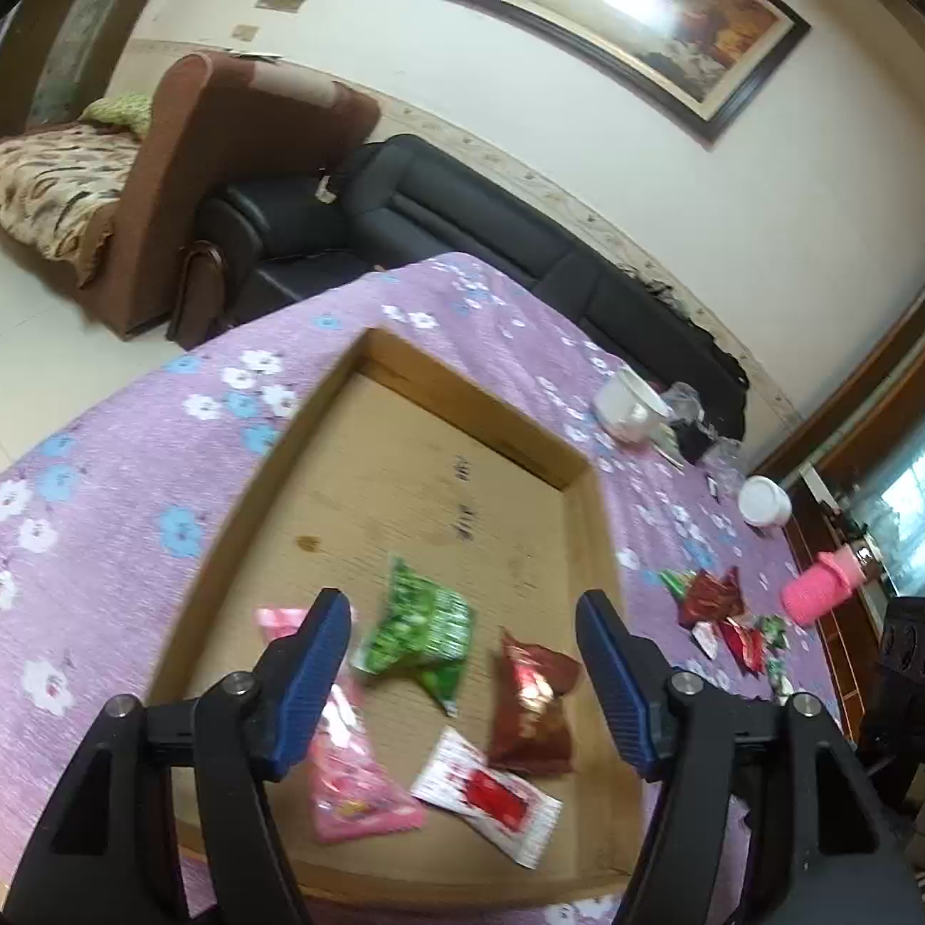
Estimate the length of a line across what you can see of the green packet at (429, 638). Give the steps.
Physical size ≈ 3.7 cm
Opposite edges: (381, 619), (468, 654)
Size in the image = √((468 − 381)² + (654 − 619)²) = 94 px
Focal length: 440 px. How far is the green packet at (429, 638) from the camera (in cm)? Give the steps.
Depth = focal length × physical size / size in the image = 440 × 3.7 / 94 = 17.3 cm
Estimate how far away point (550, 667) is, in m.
0.18
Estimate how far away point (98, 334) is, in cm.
94.7
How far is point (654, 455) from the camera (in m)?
0.52
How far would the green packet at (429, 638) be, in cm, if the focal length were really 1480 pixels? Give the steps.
Depth = focal length × physical size / size in the image = 1480 × 3.7 / 94 = 58.3 cm
